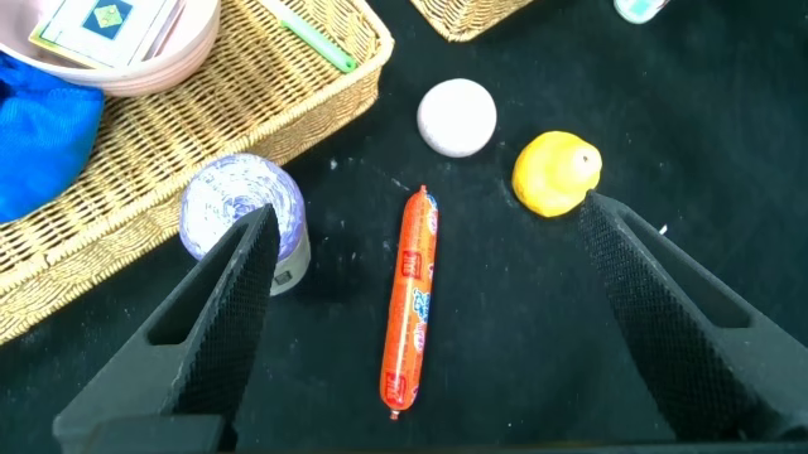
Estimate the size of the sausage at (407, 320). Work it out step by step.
Actual size ≈ 17.8 cm
Endpoints: (395, 419), (425, 187)
Size in the image = √((425 - 395)² + (419 - 187)²) = 234 px
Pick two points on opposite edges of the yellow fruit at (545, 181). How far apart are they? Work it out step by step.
Actual size ≈ 6.9 cm
Endpoints: (524, 203), (585, 142)
Size in the image = √((585 - 524)² + (203 - 142)²) = 86 px
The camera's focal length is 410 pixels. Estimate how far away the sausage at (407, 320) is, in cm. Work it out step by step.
Depth = focal length × actual size / size in the image = 410 × 17.8 / 234 = 31.2 cm
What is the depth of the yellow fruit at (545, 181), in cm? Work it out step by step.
Depth = focal length × actual size / size in the image = 410 × 6.9 / 86 = 32.9 cm
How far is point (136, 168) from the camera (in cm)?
30.5
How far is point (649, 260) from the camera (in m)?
0.095
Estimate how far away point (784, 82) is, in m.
0.488
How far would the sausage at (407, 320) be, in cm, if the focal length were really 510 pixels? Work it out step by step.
Depth = focal length × actual size / size in the image = 510 × 17.8 / 234 = 38.8 cm
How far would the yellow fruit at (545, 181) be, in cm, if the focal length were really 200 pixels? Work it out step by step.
Depth = focal length × actual size / size in the image = 200 × 6.9 / 86 = 16.0 cm
